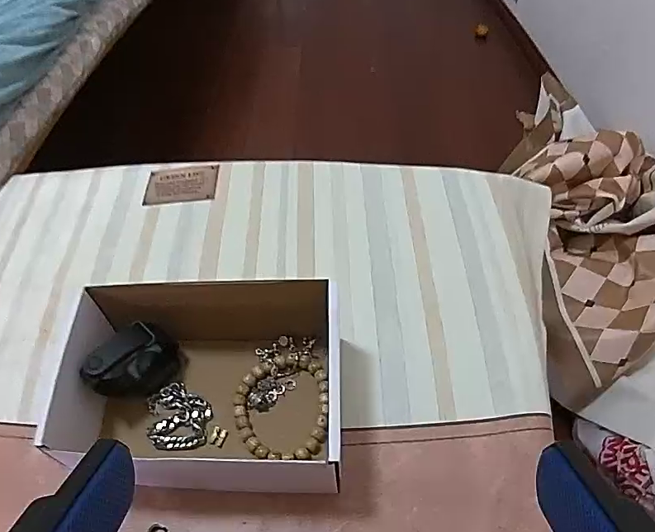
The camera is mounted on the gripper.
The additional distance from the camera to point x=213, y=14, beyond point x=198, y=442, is 1.50 m.
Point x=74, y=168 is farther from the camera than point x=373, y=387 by 0.90 m.
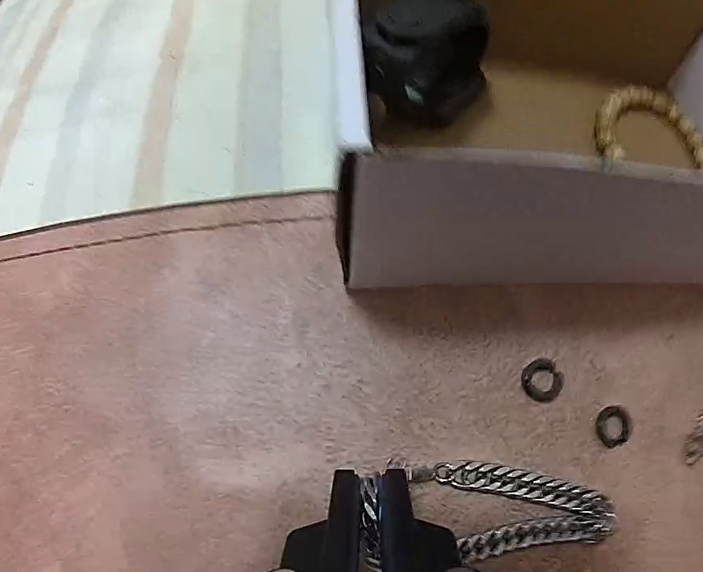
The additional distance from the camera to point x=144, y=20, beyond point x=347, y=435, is 0.08 m.
